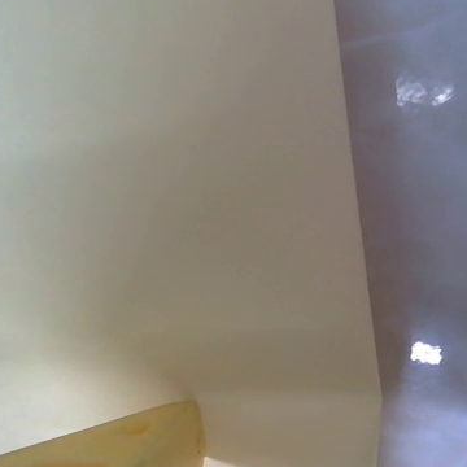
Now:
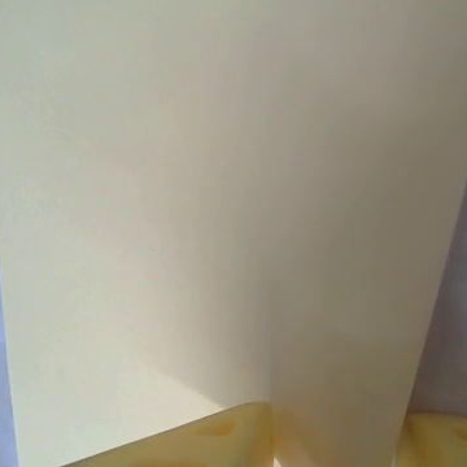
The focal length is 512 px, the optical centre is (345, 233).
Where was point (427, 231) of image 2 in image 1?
[332, 109]
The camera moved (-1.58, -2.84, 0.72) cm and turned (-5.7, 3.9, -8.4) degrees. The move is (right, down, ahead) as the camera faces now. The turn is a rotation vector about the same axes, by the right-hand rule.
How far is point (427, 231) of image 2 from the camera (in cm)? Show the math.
Match in image 1: (332, 109)
Lens distortion: small
Corrected for the turn = (332, 109) rotated by (5.7, -3.9, 8.4) degrees = (319, 50)
Parallax in y = 50 − 231 = -181 px
Pixels from centre = 50 − 233 = -183 px
Depth = (focal length × move down − pixels from centre × move ahead) / parallax = (512 × (-2.84) − (-183) × 0.72) / (-181) = (-1454.08 − (-131.76)) / (-181) = -1322.32 / (-181) = 7.3 cm
